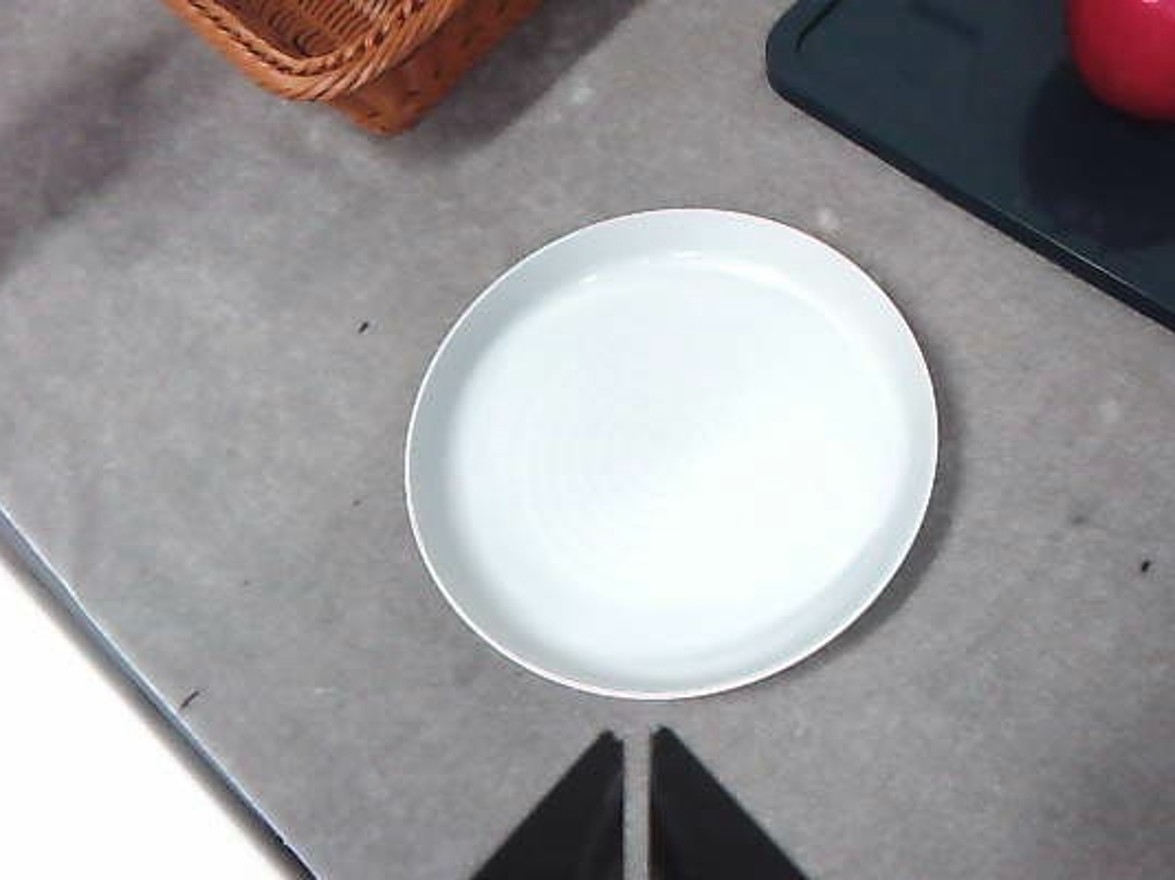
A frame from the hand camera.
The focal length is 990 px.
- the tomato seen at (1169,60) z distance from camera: 0.323m
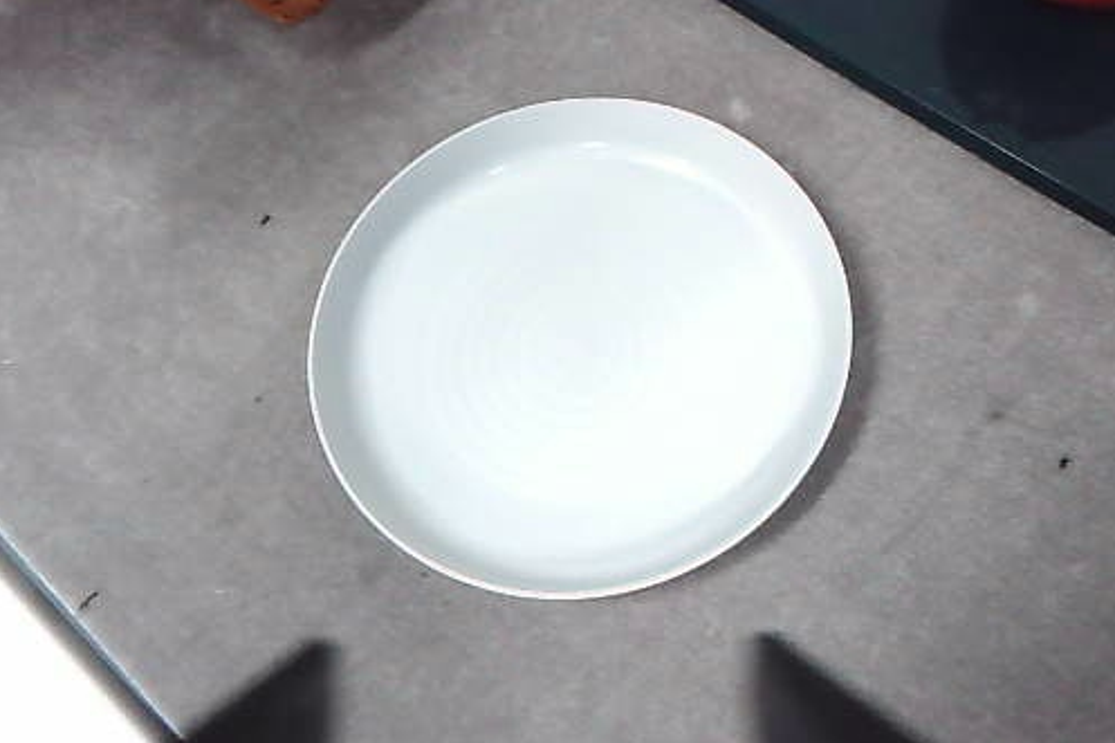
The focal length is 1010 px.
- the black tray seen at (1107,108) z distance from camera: 0.350m
